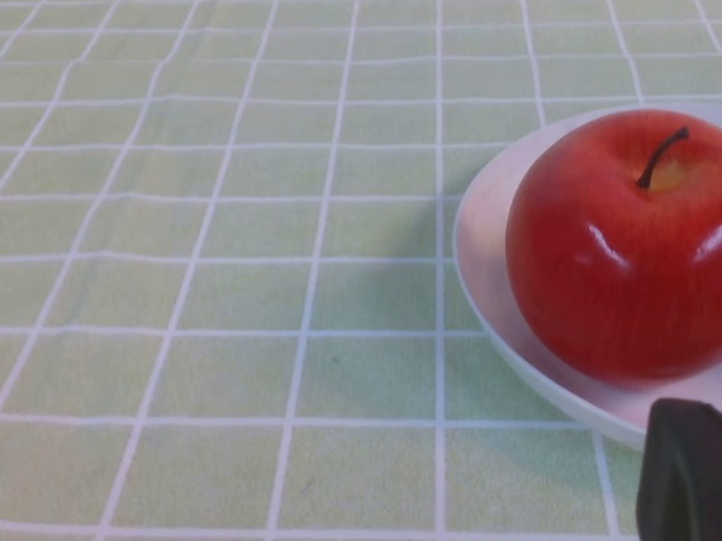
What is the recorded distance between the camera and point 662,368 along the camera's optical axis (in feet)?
0.775

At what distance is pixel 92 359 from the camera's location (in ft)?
0.979

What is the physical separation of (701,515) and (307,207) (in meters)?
0.287

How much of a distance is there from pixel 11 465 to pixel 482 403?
0.482ft

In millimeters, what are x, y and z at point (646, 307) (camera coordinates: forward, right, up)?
(225, 76, -10)

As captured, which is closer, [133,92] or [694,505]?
[694,505]

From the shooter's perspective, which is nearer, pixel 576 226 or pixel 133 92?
pixel 576 226

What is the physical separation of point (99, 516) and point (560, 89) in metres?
0.292

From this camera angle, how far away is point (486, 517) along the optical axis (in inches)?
9.45

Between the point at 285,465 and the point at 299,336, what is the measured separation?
0.055 m

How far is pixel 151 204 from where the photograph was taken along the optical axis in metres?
0.365

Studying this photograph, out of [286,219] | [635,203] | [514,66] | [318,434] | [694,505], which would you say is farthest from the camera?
[514,66]

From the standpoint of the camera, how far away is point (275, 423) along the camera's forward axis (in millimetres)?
271

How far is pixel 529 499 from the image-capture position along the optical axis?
0.243 meters

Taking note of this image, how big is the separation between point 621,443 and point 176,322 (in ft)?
0.521

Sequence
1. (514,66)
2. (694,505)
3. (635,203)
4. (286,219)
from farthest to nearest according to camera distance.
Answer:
(514,66), (286,219), (635,203), (694,505)

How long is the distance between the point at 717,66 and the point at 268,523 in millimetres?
326

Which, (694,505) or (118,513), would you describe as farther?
(118,513)

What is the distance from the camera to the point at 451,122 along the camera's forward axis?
0.401 m

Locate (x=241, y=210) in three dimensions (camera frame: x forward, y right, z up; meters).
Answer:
(0.359, -0.050, 0.025)

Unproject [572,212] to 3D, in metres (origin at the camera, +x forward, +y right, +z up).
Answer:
(0.234, 0.058, 0.016)

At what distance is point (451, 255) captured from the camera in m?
0.328

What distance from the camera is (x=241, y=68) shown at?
455mm
